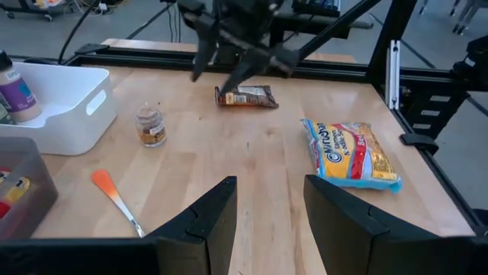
Q: Distance of the small brown snack packet located at (245, 96) from the gripper fingertips?
A. 628 mm
B. 244 mm
C. 1006 mm
D. 392 mm
A: D
